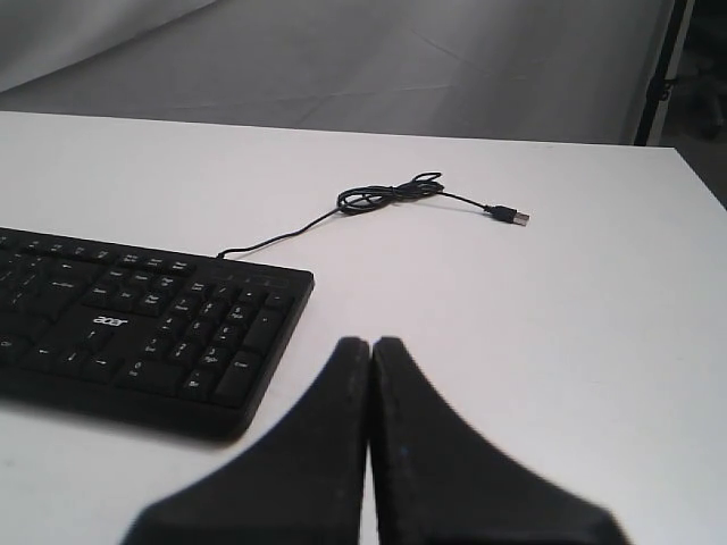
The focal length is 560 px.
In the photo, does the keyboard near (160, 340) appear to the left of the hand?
Yes.
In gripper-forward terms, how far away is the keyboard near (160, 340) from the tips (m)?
0.198m.
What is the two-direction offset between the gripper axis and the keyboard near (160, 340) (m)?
0.121m to the left / 0.095m down.
